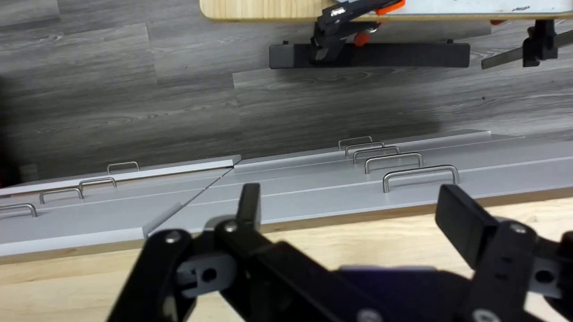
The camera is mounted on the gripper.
Does point [359, 240] fall at a range of less than 40 inches from the camera? Return a boolean. true
is point [84, 58] further away than 20 inches from cam
Return a boolean. true
Please compute the straight-line distance between point [271, 237] and point [359, 240]. (in inches) 4.0 inches
Let me know the depth of point [458, 182]. (in inches) 18.6 inches
in the picture how much farther away point [271, 237] is than point [410, 294]
(in inches) 11.4 inches
Is point [179, 212] nearer to the camera than point [10, 38], or the other way round? point [179, 212]
